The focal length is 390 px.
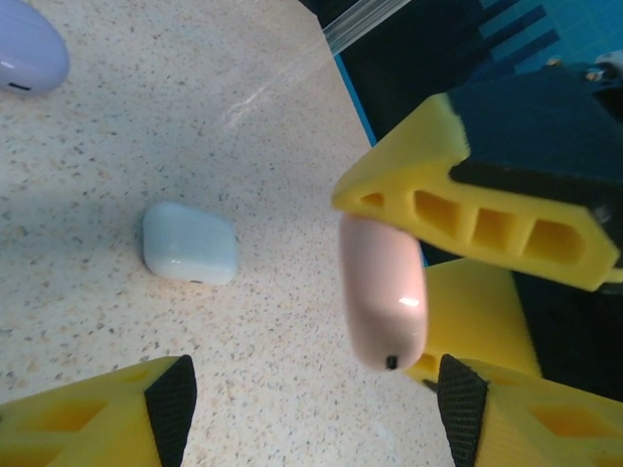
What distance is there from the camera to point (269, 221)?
0.320 m

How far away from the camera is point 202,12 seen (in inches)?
14.57

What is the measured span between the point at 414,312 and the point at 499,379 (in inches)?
0.91

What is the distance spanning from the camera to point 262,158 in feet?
1.150

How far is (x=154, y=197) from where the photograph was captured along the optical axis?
0.233 m

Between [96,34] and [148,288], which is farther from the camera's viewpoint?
[96,34]

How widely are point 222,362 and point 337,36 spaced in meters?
0.672

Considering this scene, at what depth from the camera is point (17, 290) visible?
0.513 feet

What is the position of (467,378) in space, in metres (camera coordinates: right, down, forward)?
(0.032, 0.030, 0.080)

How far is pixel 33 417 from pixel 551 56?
2.310ft

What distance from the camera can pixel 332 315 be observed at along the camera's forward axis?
0.340m

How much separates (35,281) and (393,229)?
0.153 metres

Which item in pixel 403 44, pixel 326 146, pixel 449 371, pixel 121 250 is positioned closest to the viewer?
pixel 449 371

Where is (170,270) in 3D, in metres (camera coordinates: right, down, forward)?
(-0.073, 0.019, 0.203)

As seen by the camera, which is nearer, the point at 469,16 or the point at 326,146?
the point at 326,146

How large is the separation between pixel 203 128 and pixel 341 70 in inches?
19.84

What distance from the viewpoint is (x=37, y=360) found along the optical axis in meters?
0.152

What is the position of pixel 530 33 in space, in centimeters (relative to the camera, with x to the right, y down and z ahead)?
(32.9, -29.9, 58.2)

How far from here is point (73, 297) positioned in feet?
0.567

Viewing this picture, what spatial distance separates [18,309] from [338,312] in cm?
24.4

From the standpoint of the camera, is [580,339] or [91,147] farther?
[91,147]

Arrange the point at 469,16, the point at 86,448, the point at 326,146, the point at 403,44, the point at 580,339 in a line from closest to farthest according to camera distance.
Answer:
the point at 86,448 → the point at 580,339 → the point at 326,146 → the point at 469,16 → the point at 403,44

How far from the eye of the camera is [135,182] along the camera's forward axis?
226mm
